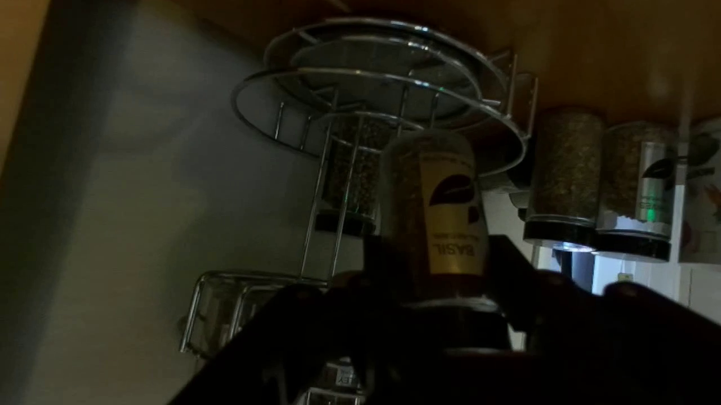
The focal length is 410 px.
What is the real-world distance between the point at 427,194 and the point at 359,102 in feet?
0.492

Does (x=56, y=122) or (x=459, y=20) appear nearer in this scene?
(x=459, y=20)

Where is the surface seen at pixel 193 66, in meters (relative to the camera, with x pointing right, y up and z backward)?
(-0.110, 0.091, -0.270)

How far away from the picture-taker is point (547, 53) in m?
0.209

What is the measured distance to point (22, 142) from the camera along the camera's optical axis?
8.41 inches

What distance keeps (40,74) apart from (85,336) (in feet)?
0.491

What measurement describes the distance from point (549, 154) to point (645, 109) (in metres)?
0.059

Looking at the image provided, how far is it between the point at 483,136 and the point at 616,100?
0.087 m

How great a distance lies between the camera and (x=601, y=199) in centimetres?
26.8

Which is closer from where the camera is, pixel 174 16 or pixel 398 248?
pixel 398 248

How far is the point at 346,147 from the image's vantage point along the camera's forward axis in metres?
0.295

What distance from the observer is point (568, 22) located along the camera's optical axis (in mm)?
184

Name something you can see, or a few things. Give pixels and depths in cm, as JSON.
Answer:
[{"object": "rack stand jars", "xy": [566, 169], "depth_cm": 26.2}]

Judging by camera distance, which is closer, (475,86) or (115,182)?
(475,86)

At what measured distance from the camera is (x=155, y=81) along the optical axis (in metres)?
0.257

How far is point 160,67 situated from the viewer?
0.847 ft

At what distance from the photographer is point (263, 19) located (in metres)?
0.228

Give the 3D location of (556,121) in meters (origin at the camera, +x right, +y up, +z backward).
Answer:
(0.126, 0.055, -0.268)
